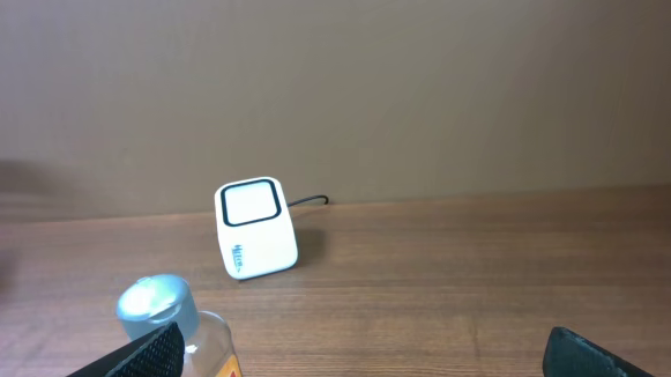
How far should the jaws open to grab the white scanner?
87 mm
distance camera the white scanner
450 mm
